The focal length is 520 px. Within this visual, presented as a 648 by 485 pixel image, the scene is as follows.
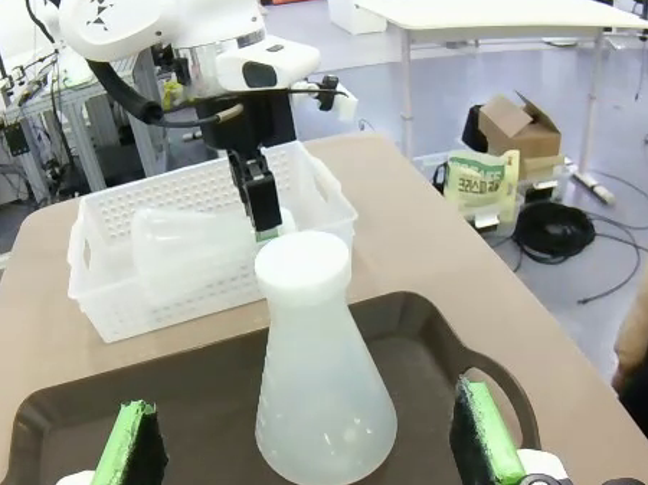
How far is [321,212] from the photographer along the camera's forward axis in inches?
23.90

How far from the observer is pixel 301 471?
1.050 ft

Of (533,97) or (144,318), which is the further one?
(533,97)

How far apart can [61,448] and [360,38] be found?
539.2 cm

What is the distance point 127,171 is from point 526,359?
230.9cm

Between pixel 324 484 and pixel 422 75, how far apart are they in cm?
400.4

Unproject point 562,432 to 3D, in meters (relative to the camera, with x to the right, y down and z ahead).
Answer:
(0.188, 0.144, 0.360)

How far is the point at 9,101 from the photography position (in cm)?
209.2

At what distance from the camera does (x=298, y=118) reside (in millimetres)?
3421

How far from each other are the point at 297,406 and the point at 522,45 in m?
5.241

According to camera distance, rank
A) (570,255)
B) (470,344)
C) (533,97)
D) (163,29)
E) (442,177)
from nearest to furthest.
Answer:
1. (163,29)
2. (470,344)
3. (570,255)
4. (442,177)
5. (533,97)

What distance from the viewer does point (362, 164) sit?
75.0 centimetres

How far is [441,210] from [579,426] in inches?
13.00

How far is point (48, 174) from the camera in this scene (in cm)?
235.4

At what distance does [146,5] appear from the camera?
37.1cm

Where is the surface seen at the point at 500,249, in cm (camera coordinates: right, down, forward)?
(70.0, 2.1, 199.5)

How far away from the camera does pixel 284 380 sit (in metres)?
0.296

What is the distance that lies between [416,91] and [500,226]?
1.923m

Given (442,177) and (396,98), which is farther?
(396,98)

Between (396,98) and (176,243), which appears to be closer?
(176,243)

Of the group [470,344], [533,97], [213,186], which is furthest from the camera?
[533,97]

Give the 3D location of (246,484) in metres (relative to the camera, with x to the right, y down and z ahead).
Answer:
(-0.055, 0.174, 0.346)

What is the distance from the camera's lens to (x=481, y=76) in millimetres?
3875
